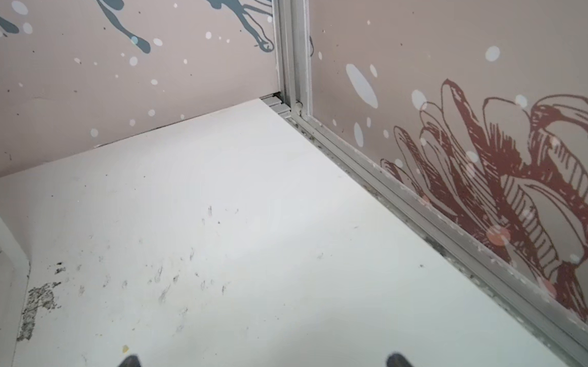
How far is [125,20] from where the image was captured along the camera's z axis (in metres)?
0.405

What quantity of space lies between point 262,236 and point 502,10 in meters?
0.231

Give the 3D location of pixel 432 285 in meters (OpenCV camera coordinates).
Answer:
(0.094, 0.066, 0.250)

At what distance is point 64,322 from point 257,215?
16.5 centimetres

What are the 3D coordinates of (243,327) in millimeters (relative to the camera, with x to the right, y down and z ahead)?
(-34, 89, 230)

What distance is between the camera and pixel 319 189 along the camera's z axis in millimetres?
336

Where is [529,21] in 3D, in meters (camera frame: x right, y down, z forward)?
(0.150, -0.098, 0.233)

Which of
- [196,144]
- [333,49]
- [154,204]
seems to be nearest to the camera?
[154,204]

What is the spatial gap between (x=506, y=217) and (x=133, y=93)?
0.441 m

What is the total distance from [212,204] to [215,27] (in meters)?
0.257

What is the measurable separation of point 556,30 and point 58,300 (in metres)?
0.379

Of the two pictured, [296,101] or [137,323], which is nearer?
[137,323]

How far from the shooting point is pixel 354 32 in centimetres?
39.0

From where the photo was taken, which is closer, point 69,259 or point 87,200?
point 69,259

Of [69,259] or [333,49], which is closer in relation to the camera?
[69,259]

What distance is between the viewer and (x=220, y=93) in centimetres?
50.5

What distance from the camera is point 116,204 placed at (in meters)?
0.333

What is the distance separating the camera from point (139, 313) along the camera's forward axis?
0.239 metres

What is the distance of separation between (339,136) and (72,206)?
34.0 cm

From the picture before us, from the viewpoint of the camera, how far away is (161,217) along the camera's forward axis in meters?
0.315

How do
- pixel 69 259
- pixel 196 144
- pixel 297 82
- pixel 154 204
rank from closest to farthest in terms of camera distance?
1. pixel 69 259
2. pixel 154 204
3. pixel 196 144
4. pixel 297 82

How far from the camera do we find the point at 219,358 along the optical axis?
0.214 meters

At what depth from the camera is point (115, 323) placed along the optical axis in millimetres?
233
